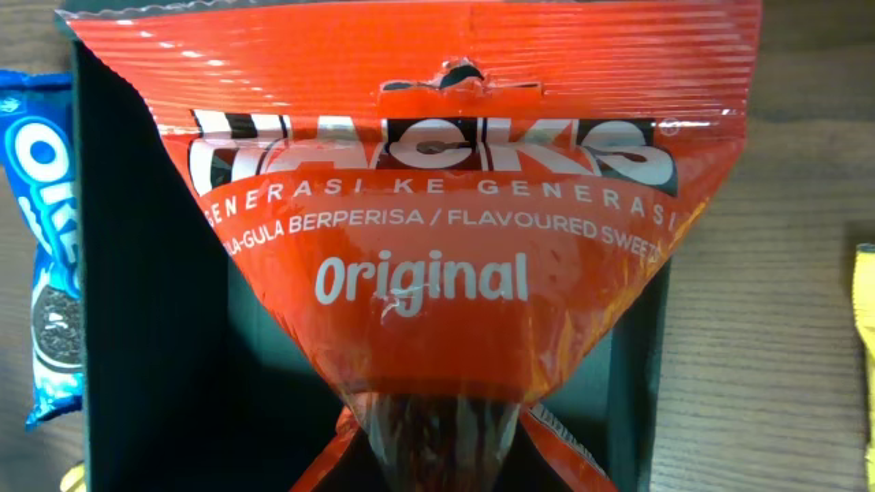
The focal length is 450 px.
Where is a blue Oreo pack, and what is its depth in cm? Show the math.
Location: (37, 159)
Edges: (33, 76), (51, 418)
Apparent span = sqrt((51 - 33)^2 + (418 - 76)^2) = 342 px
True span ≈ 17.3 cm
Depth = focal length * true span / apparent span = 450 * 17.3 / 342 = 22.8 cm
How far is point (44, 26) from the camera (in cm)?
25.6
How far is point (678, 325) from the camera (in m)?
0.180
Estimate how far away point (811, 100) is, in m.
0.161
